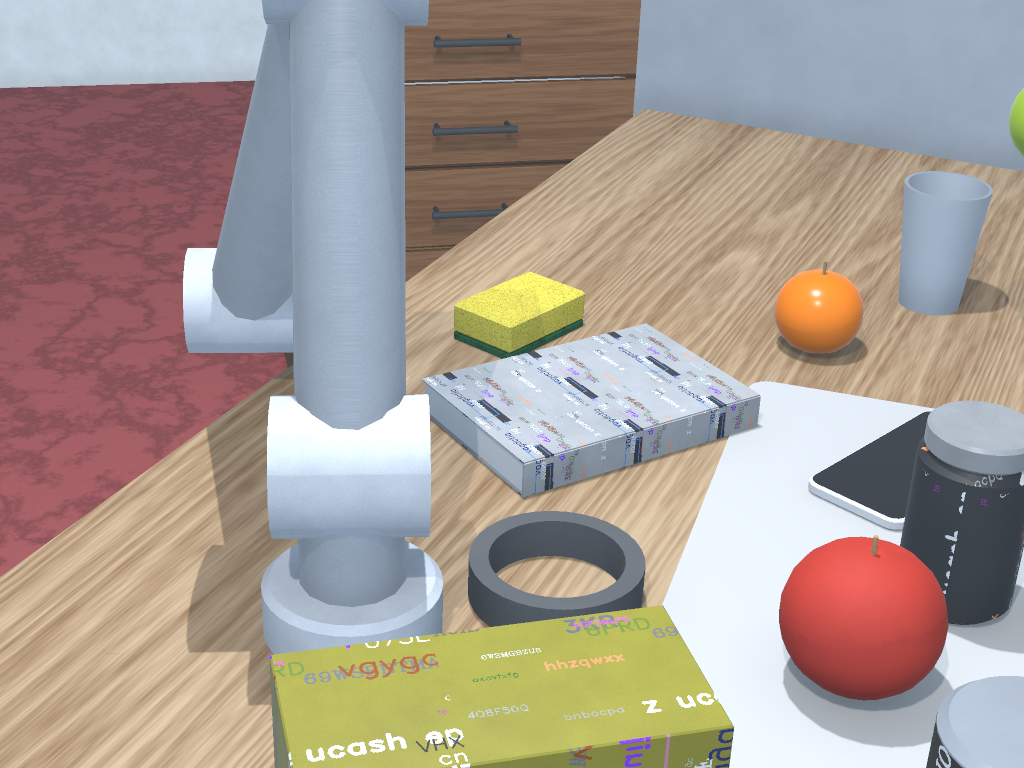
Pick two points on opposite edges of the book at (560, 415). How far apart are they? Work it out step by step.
Real size ~ 19.4 cm
Edges: (458, 441), (727, 374)
Size in the image = sqrt((727 - 458)**2 + (441 - 374)**2) = 277 px
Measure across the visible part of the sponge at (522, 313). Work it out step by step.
Real size ~ 9.9 cm
Edges: (461, 340), (578, 290)
Size in the image = sqrt((578 - 461)**2 + (340 - 290)**2) = 127 px
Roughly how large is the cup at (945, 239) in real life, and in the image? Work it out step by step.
Real size ~ 11.4 cm
Edges: (942, 314), (949, 172)
Size in the image = sqrt((949 - 942)**2 + (314 - 172)**2) = 142 px
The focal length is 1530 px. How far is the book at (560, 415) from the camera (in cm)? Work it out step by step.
Distance from the camera = focal length * real size / size in the image = 1530 * 19.4 / 277 = 107.2 cm
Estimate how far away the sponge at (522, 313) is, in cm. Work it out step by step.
Distance from the camera = focal length * real size / size in the image = 1530 * 9.9 / 127 = 119.3 cm
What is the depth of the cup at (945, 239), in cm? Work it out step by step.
Distance from the camera = focal length * real size / size in the image = 1530 * 11.4 / 142 = 122.8 cm
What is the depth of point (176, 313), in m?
2.765
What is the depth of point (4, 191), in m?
3.285
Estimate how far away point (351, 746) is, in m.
0.593
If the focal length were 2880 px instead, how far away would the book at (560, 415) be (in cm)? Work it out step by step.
Distance from the camera = focal length * real size / size in the image = 2880 * 19.4 / 277 = 201.7 cm
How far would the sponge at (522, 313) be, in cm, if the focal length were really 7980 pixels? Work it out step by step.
Distance from the camera = focal length * real size / size in the image = 7980 * 9.9 / 127 = 622.1 cm
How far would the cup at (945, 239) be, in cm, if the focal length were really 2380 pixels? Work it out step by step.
Distance from the camera = focal length * real size / size in the image = 2380 * 11.4 / 142 = 191.1 cm
